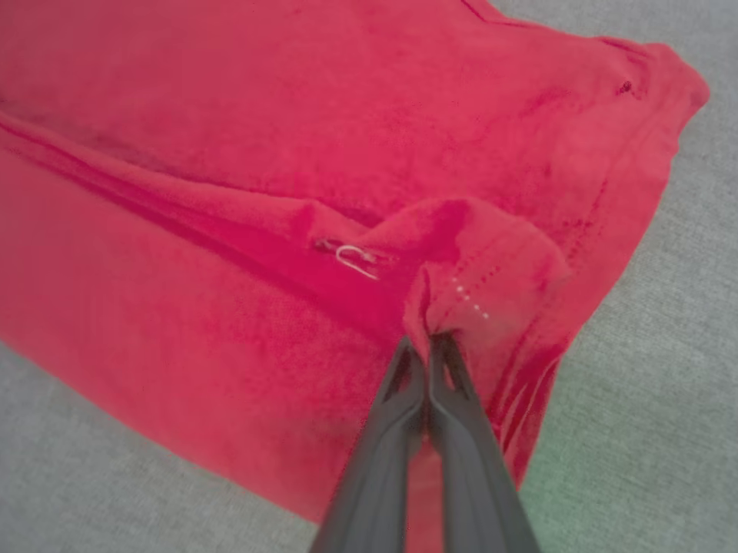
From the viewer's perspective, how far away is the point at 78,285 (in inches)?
6.44

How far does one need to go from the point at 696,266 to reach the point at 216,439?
19.3cm

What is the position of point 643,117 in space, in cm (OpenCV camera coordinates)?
(10.6, -6.2, 13.3)

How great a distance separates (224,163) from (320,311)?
7.6cm

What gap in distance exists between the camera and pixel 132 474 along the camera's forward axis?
150mm

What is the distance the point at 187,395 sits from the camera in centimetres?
14.7

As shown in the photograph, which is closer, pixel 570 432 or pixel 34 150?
pixel 570 432

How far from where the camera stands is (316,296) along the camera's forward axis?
0.144 metres

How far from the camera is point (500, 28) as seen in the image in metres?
0.157

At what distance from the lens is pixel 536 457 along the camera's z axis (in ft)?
0.404

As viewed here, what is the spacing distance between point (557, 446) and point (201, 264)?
0.485ft

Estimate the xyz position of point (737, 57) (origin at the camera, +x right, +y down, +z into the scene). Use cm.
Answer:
(18.0, -10.9, 15.7)

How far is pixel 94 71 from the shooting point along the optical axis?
189 mm

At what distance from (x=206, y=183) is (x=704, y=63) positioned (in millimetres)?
235

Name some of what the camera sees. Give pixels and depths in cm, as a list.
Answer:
- garment [310, 154]: 15.8 cm

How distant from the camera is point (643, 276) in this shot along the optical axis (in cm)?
13.2
